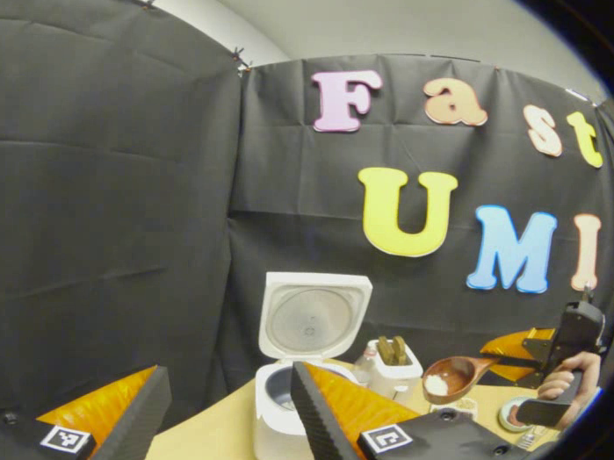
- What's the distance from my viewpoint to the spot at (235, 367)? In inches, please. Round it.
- 49 inches
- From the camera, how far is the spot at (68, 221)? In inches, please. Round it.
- 22 inches
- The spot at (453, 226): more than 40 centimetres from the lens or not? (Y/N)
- Y
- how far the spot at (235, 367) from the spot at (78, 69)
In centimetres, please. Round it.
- 162 centimetres
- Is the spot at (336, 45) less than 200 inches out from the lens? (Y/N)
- Y
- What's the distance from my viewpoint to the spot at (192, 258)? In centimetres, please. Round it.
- 105 centimetres
